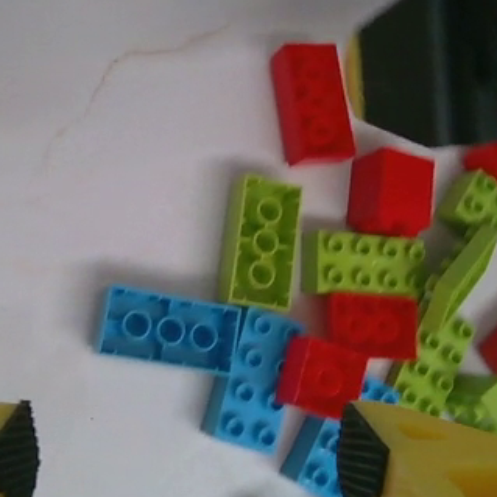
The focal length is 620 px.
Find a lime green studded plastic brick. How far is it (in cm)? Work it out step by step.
Position in the image: (262, 214)
Endpoints: (254, 306), (266, 180)
Span in pixels = sqrt((266 - 254)**2 + (306 - 180)**2) = 127 px
True span ~ 6.3 cm
Distance = focal length * true span / span in pixels = 620 * 6.3 / 127 = 30.8 cm
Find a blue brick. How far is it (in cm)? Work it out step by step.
Position in the image: (148, 326)
Endpoints: (104, 317), (234, 342)
Span in pixels = sqrt((234 - 104)**2 + (342 - 317)**2) = 132 px
True span ~ 6.2 cm
Distance = focal length * true span / span in pixels = 620 * 6.2 / 132 = 29.1 cm
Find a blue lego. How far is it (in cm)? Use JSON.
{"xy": [310, 463], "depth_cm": 28.9}
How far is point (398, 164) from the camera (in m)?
0.320
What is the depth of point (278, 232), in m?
0.310
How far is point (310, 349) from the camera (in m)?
0.275
